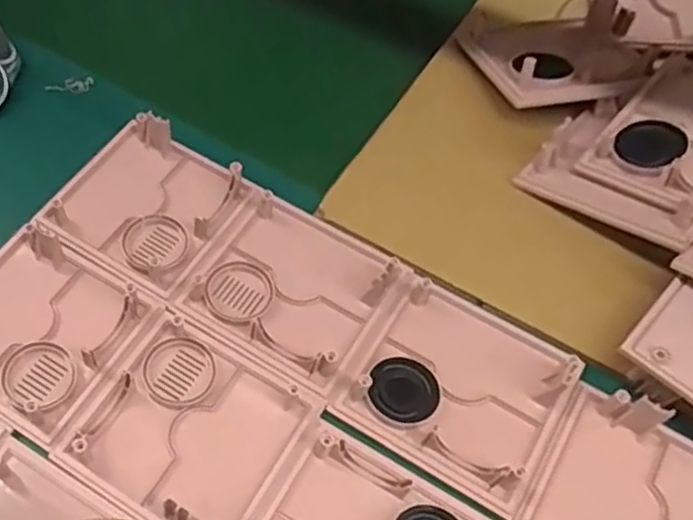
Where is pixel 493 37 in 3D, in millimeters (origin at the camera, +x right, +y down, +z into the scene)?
(101, -161, 568)

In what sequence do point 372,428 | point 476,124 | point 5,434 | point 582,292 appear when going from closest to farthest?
point 5,434 → point 372,428 → point 582,292 → point 476,124

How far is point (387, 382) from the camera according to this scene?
0.394 m

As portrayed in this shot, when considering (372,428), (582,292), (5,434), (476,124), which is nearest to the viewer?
(5,434)

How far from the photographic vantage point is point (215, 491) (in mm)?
346

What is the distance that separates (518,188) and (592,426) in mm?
165

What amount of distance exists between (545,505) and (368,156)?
0.813ft

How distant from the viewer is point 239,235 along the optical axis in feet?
1.438

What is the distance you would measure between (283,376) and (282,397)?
13 millimetres

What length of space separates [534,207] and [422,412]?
0.571 ft

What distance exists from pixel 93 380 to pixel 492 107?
0.333m

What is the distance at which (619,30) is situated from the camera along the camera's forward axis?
59.9 cm

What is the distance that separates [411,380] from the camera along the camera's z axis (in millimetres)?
398

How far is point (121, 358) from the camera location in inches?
14.76

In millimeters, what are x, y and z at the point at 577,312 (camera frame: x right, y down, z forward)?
(131, 33, 450)

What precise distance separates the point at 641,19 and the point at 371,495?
0.443 meters

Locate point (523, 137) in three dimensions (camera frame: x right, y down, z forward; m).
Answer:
(0.113, -0.080, 0.521)

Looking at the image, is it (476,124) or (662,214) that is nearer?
(662,214)

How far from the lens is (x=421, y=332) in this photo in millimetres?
422

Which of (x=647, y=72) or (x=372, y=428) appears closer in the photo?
(x=372, y=428)

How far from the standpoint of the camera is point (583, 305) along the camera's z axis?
0.451 meters

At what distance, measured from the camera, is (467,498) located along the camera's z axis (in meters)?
0.371

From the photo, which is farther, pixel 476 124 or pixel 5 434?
pixel 476 124
